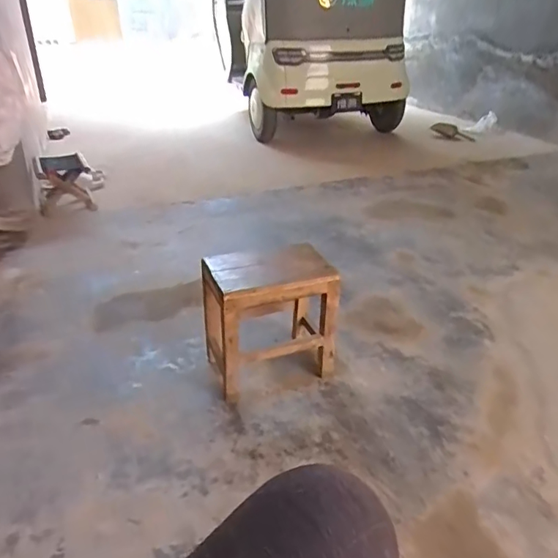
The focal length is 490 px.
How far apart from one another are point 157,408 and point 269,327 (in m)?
0.349

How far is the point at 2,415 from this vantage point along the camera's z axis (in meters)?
1.066

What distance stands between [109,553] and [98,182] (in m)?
1.973

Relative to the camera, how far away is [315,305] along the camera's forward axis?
127.1 cm

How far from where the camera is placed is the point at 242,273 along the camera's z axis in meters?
1.090

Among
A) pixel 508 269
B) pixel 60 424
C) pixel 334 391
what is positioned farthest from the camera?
pixel 508 269

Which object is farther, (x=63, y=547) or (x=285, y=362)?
(x=285, y=362)

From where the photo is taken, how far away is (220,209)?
2.108 m

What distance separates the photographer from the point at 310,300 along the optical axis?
126.4 centimetres

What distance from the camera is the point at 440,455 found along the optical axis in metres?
1.024

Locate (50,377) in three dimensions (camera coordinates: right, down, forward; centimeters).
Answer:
(-55.7, 24.0, 119.5)

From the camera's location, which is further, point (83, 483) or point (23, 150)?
point (23, 150)

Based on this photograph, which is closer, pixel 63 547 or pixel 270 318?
pixel 63 547

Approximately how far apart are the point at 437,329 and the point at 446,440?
1.320ft

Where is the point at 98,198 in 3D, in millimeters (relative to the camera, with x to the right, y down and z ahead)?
(-899, -399, 2446)

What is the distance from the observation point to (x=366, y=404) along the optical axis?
1.140 m

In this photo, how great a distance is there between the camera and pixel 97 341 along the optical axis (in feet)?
4.464

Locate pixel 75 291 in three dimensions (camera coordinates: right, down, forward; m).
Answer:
(-0.654, 0.041, 1.574)

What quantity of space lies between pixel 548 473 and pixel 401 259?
89.5 cm

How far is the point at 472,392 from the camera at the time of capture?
1151 millimetres

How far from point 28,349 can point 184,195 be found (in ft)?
5.370

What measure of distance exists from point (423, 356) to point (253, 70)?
2055 millimetres

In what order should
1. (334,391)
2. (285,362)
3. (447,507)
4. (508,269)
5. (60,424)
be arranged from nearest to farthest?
(447,507) < (60,424) < (334,391) < (285,362) < (508,269)
